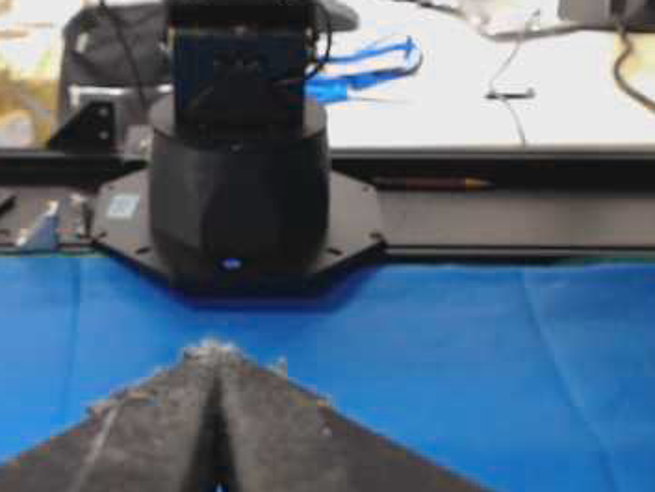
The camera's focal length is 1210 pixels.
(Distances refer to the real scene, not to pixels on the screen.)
the spot at (281, 322) to the spot at (379, 6) straight line - 82.9 cm
the spot at (418, 312) z distance from camera - 76.0 cm
lens-to-spot at (47, 374) distance - 68.4 cm
the spot at (379, 6) observed depth - 149.7 cm
Euclidean the spot at (481, 270)–the spot at (466, 155) - 18.0 cm
